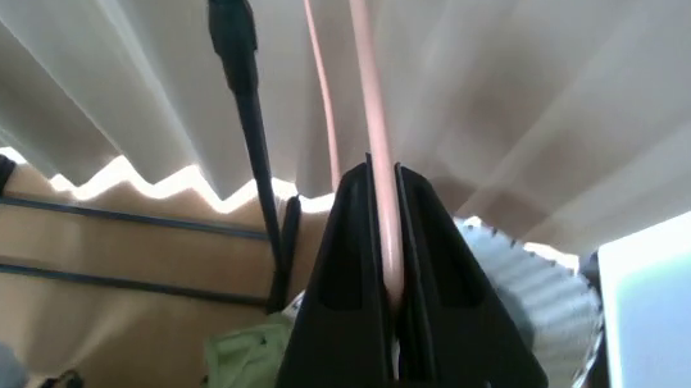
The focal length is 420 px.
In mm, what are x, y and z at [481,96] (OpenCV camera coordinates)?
(212, -151, 649)

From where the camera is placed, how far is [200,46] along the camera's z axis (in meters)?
0.59

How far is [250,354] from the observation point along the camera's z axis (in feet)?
1.72

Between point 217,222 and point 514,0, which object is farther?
point 217,222

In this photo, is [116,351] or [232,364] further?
[116,351]

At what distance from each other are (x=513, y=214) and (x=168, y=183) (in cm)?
84.0

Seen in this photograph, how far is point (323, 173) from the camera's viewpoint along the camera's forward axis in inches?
36.86

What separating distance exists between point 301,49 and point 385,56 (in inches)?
4.53

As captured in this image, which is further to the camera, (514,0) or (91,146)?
(91,146)

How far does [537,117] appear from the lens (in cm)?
67.4

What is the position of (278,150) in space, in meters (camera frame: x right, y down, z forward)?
(-0.139, -0.090, 0.883)

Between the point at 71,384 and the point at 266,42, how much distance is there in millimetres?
761

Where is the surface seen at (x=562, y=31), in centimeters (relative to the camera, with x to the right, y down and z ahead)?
(27.0, -20.2, 51.4)

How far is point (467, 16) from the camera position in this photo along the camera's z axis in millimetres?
504

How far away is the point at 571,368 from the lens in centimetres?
59.4

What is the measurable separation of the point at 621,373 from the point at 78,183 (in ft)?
4.30

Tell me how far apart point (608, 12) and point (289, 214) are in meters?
0.77

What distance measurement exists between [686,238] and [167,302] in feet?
3.58

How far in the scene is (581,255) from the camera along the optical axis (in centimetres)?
109.2

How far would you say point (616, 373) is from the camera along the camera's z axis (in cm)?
92.6

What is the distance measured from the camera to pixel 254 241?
1.02 m
